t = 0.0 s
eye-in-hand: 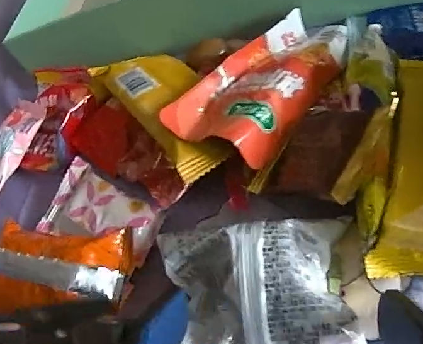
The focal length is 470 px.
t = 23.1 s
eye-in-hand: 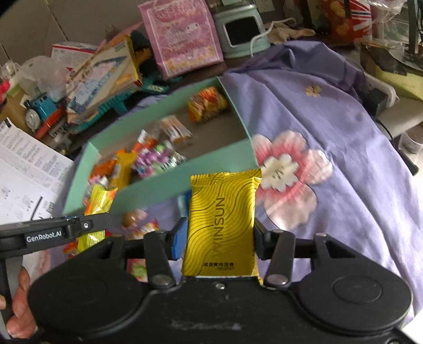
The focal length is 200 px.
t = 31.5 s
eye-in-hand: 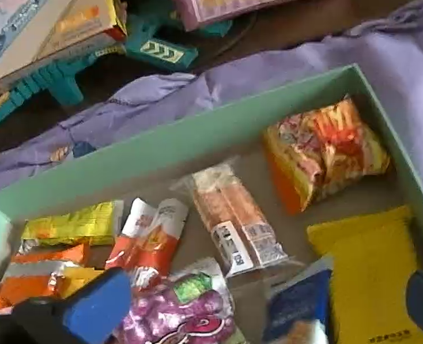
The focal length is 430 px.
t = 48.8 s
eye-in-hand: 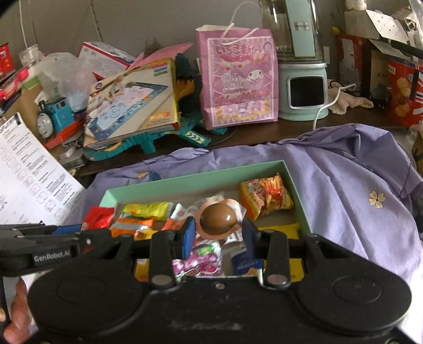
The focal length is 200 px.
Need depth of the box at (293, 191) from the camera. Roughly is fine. Looks like 299 mm.
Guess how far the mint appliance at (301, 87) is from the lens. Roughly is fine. Roughly 470 mm.
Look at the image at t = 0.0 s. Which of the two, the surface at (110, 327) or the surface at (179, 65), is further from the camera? The surface at (179, 65) is more distant.
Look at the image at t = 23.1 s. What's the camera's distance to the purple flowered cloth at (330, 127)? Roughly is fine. I'd estimate 291 mm.
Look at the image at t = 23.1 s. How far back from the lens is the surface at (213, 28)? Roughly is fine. Depth: 497 mm.
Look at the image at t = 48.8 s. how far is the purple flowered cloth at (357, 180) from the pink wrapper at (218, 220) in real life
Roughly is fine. ~346 mm
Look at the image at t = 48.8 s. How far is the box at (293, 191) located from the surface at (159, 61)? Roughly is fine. I'd say 526 mm.
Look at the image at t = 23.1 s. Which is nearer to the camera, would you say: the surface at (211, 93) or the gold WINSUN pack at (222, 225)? The nearer one is the gold WINSUN pack at (222, 225).
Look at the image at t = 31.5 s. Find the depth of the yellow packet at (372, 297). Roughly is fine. About 226 mm.
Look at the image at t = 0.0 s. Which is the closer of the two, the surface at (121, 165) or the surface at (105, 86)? It looks like the surface at (121, 165) is nearer.
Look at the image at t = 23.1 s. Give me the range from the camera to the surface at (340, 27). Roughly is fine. Maybe 431 mm.
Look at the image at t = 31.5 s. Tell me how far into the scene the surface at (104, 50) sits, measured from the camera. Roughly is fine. The depth is 513 mm.
